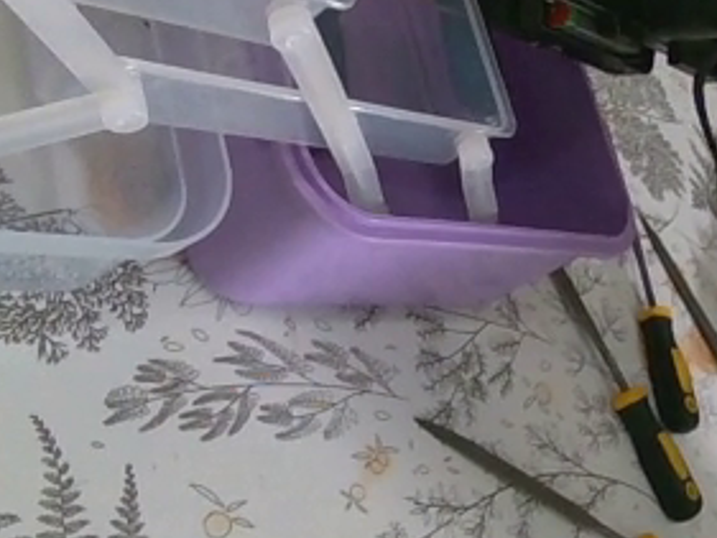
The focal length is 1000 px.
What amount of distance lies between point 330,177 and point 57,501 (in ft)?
0.358

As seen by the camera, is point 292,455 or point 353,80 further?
point 292,455

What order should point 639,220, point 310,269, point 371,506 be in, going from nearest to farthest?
point 310,269 < point 371,506 < point 639,220

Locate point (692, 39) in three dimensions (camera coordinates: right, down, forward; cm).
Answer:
(10.3, -7.1, 29.6)

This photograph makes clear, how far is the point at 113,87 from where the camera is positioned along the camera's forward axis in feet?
0.677

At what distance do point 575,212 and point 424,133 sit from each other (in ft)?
0.385

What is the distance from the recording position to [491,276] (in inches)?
13.08

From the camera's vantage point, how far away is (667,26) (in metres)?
0.294

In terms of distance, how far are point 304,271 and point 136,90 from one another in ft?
0.322

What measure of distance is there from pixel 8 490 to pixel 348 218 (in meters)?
0.109

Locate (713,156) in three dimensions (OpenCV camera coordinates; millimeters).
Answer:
(211, -67, 571)

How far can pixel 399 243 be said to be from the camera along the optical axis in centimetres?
27.9

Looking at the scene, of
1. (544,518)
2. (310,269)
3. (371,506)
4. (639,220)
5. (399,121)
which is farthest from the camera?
(639,220)

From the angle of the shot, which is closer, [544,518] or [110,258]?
[110,258]

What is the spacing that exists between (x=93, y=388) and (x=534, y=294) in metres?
0.204

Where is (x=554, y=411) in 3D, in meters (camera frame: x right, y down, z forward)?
(0.080, 0.058, 0.397)

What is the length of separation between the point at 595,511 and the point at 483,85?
19.2 centimetres

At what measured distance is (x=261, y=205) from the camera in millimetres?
278

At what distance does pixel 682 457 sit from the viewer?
41.5cm

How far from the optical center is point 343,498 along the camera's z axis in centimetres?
31.6

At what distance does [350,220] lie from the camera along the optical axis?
267 millimetres

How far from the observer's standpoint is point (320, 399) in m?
0.328

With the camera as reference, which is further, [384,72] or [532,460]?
[532,460]
